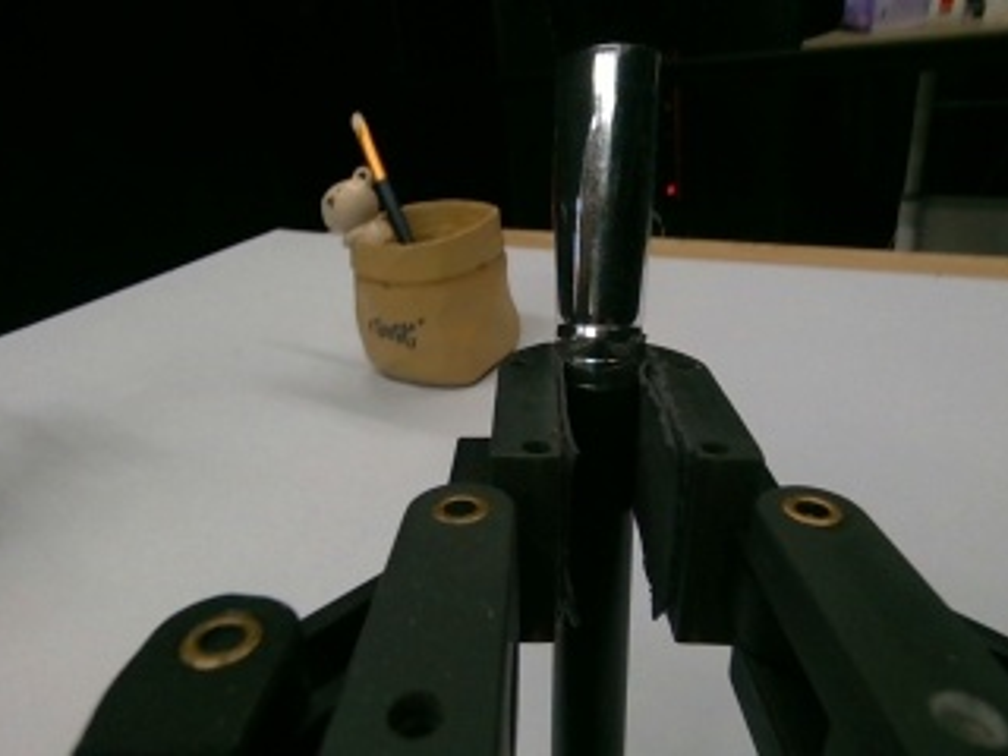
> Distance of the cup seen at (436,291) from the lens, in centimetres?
around 31.9 centimetres
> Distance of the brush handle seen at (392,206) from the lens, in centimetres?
around 34.3 centimetres
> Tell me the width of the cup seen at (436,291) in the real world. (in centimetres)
around 7.5 centimetres
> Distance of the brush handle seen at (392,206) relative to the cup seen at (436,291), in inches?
around 2.3 inches
